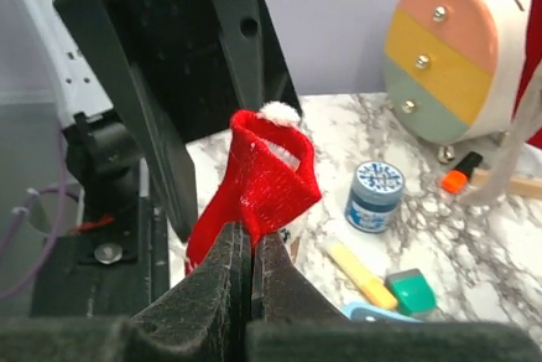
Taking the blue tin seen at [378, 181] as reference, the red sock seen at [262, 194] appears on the left side in the photo.
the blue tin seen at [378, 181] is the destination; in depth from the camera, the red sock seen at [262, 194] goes farther
